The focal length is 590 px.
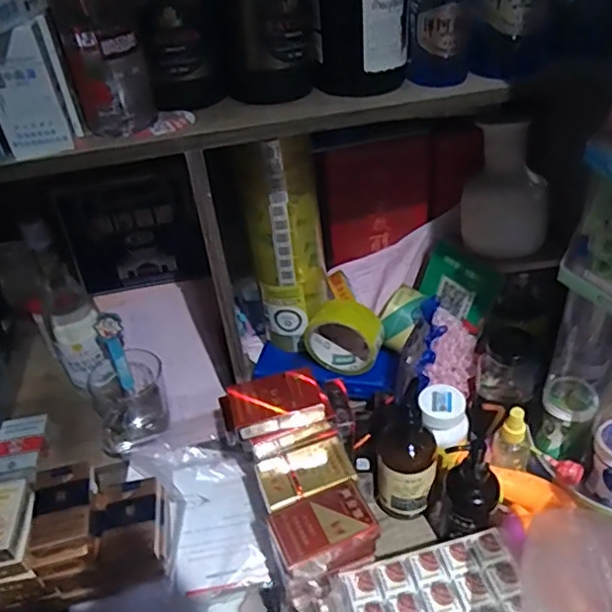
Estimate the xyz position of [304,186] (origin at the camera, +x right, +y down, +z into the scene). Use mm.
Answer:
(-2, -134, 665)

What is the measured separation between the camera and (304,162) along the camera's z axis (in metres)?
0.649

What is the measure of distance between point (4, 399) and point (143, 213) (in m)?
0.338

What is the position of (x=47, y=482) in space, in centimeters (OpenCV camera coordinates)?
(-25.4, 17.4, 59.2)

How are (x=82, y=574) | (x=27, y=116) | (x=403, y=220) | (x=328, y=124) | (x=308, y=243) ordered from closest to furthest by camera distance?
(x=27, y=116), (x=328, y=124), (x=82, y=574), (x=308, y=243), (x=403, y=220)

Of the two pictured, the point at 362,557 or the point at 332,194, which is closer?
the point at 362,557

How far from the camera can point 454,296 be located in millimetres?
756

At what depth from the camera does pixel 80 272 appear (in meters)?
0.815

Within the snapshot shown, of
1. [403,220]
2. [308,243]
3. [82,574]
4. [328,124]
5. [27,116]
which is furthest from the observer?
[403,220]

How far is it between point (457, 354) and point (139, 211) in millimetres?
447

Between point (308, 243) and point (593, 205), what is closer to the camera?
point (593, 205)

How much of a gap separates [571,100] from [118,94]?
494 millimetres

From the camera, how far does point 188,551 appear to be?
0.627 m

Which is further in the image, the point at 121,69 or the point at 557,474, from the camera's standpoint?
the point at 557,474

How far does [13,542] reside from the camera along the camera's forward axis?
1.826ft

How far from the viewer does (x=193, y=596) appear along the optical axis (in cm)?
60.5

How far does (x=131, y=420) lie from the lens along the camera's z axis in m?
0.722

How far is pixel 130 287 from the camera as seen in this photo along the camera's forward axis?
854mm

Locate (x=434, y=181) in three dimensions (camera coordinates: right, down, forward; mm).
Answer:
(167, -162, 769)

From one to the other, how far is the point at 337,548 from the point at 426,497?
138 mm

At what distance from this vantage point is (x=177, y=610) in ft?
1.979

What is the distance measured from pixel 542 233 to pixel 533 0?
0.288 metres

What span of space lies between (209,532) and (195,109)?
43.6 centimetres
